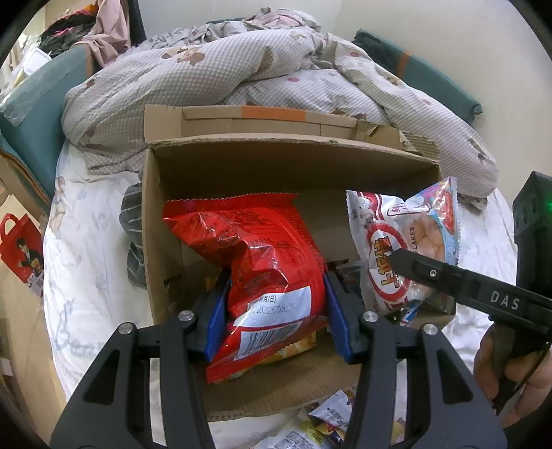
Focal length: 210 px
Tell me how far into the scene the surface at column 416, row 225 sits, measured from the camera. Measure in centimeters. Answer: I'd say 13.4 cm.
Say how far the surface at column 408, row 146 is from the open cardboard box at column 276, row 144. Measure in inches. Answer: I get 8.0 in.
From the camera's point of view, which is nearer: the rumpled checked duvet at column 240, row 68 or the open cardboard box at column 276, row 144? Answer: The closer one is the open cardboard box.
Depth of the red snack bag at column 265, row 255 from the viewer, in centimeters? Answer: About 9.1 cm.
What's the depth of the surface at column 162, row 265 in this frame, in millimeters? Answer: Roughly 119 mm from the viewpoint.
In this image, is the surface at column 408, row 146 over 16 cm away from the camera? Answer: Yes.
